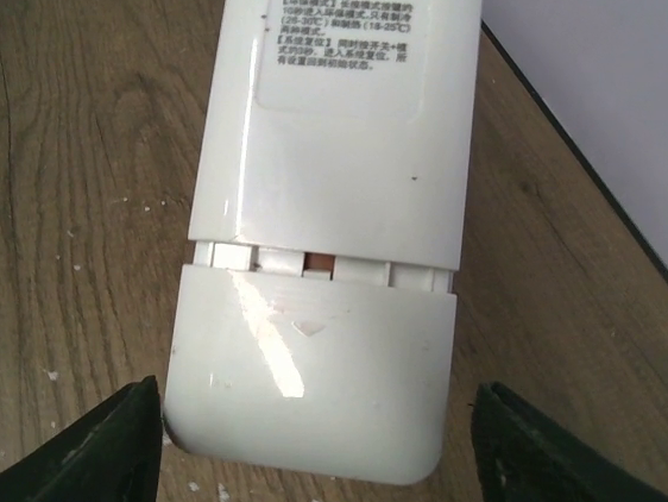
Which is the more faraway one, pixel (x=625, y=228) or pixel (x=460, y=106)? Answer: pixel (x=625, y=228)
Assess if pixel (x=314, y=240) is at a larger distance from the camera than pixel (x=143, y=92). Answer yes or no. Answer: no
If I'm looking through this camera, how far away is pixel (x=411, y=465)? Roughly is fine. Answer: roughly 82 mm
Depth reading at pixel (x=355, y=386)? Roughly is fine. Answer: roughly 81 mm
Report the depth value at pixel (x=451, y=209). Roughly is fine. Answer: roughly 86 mm
